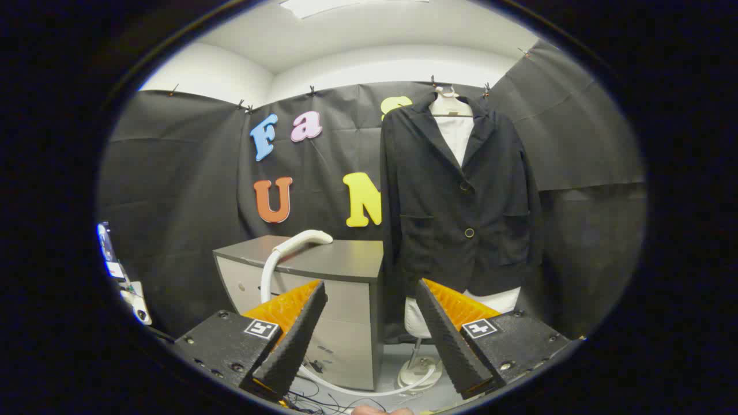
(1) Which sits closer to the camera, the spot at [435, 302] or the spot at [294, 208], in this frame?
Solution: spot at [435, 302]
(2) What's the depth of the spot at [491, 266] in this frame (cm)? Leave out the unit.
Solution: 36.2
(3) What distance is the spot at [227, 202] from the camera at (cm)? Leave out the unit.
Solution: 86.9
(4) Are the camera and the spot at [245, 151] separated by more than 220 centimetres?
Solution: no
(5) Looking at this photo, what's the depth of the spot at [323, 134] (cm)? Leave out the unit.
Solution: 93.6
